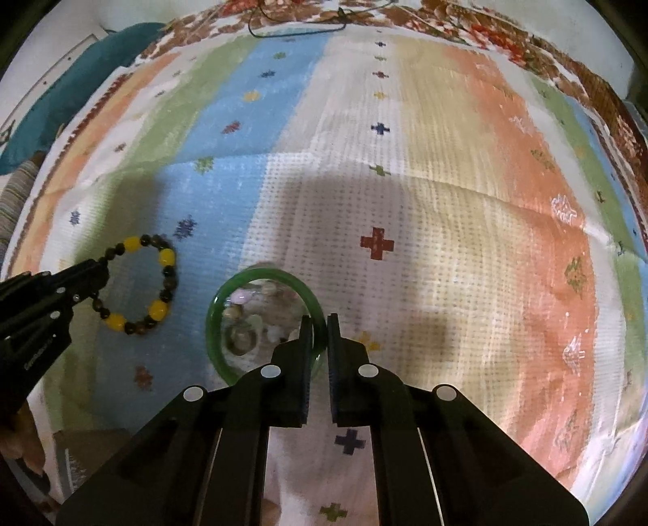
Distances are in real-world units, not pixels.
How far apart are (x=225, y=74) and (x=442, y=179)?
319 millimetres

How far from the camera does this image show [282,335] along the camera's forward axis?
0.133 meters

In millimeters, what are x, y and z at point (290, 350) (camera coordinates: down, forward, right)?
(33, 91, -12)

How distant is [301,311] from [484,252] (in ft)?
0.412

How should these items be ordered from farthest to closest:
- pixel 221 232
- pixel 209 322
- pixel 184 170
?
pixel 184 170
pixel 221 232
pixel 209 322

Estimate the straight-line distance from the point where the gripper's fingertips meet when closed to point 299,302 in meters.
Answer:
0.023

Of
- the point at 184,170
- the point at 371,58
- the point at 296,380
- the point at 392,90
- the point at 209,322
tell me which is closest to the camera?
the point at 296,380

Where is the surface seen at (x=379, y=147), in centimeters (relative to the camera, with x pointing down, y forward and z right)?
(-9.2, 17.8, 4.4)

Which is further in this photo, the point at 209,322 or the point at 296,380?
the point at 209,322

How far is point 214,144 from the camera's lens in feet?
0.647

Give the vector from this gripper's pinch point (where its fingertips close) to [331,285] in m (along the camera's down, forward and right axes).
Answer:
(-0.024, 0.013, 0.004)

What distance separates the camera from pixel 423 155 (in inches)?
6.83

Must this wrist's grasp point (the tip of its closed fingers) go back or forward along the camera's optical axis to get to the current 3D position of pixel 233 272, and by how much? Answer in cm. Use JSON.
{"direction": "forward", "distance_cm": 2.2}

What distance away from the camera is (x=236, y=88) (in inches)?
9.27

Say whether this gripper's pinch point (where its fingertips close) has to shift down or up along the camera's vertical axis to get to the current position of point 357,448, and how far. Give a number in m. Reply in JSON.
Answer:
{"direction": "down", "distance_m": 0.064}

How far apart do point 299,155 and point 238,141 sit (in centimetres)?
6.4

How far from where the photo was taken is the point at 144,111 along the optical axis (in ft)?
0.813

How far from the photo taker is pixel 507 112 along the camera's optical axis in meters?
0.206

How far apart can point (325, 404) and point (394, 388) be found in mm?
66

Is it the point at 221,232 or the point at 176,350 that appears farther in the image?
the point at 221,232

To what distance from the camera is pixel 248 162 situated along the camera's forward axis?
181 millimetres

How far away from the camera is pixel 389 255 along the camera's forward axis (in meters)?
0.145

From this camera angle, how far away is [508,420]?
10.3 cm

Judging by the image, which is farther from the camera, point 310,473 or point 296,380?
point 310,473

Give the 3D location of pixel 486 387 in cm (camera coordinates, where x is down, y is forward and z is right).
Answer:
(7.5, 11.4, 9.9)

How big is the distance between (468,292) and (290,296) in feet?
0.356

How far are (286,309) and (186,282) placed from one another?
0.076 m
